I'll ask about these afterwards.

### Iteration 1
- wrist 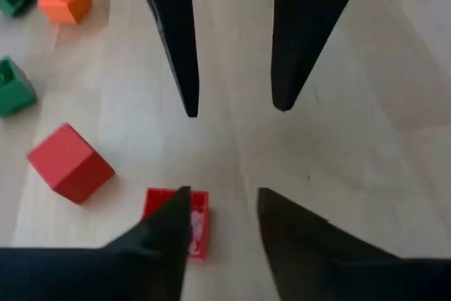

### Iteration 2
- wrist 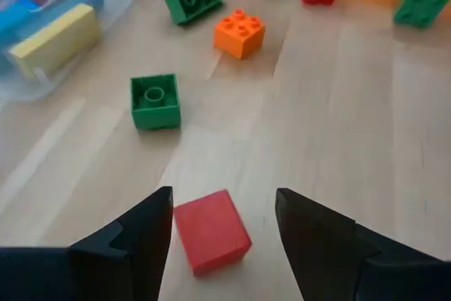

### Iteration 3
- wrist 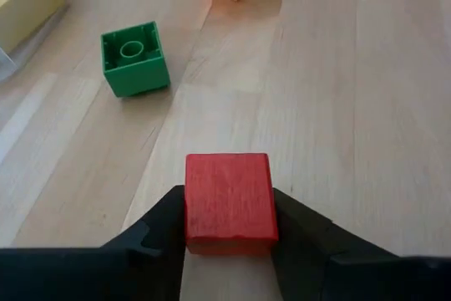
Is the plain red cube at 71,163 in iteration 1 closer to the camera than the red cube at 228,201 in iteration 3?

no

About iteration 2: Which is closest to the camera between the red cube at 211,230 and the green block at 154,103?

the red cube

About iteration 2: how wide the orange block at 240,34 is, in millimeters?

about 43mm

